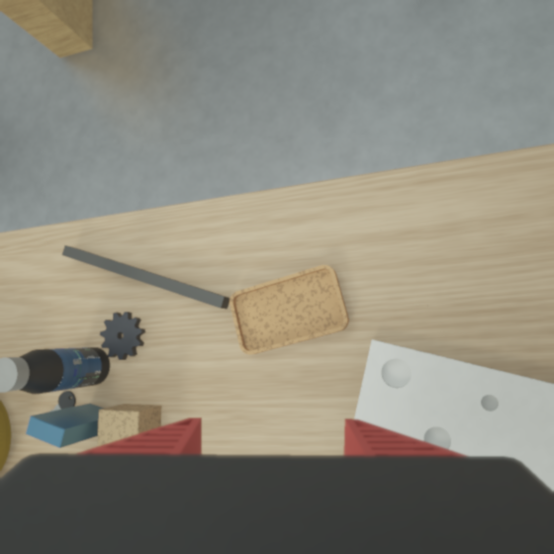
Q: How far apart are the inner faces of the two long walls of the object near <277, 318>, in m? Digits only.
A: 0.06
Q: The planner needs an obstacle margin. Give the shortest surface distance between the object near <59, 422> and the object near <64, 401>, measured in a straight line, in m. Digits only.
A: 0.02
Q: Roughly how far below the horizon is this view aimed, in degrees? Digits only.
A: 72
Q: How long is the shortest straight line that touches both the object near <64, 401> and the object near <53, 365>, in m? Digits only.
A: 0.02
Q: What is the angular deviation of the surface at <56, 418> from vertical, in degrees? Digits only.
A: 0
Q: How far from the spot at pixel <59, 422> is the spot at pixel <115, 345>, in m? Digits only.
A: 0.10
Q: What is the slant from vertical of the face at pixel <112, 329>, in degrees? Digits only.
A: 89
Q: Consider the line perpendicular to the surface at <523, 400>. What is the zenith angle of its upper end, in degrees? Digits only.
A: 0
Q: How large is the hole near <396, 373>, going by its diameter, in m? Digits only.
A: 0.03
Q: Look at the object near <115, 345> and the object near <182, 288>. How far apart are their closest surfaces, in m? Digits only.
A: 0.04
